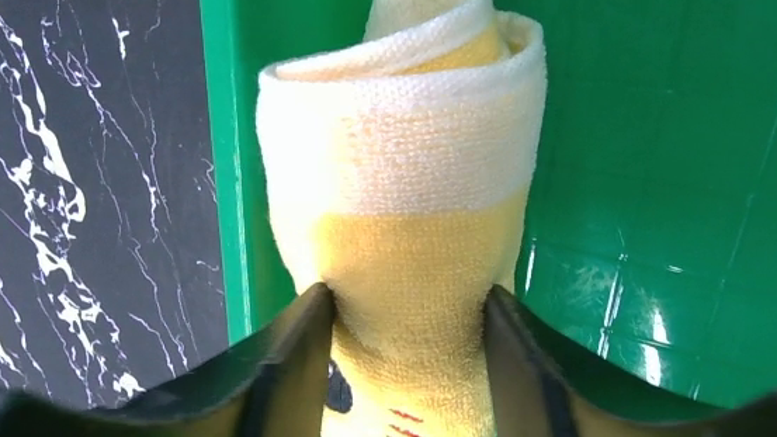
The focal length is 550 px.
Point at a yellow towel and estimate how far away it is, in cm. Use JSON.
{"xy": [399, 137], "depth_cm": 11.2}
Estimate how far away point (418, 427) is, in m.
0.146
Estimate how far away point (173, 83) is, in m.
0.220
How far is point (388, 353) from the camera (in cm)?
13.8
